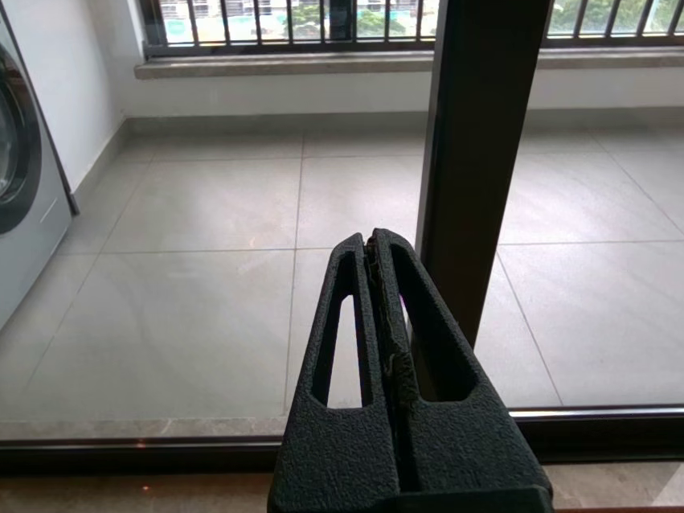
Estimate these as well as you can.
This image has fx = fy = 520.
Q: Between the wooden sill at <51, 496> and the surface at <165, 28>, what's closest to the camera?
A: the wooden sill at <51, 496>
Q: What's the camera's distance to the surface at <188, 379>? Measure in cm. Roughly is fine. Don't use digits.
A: one hundred twenty-one centimetres
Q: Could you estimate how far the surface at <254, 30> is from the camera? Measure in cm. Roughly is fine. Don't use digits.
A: two hundred twenty-three centimetres
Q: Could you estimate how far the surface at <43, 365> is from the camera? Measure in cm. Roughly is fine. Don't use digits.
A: one hundred twenty-four centimetres
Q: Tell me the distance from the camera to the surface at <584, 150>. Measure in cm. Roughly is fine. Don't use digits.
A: two hundred five centimetres
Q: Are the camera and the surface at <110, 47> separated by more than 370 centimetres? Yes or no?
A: no
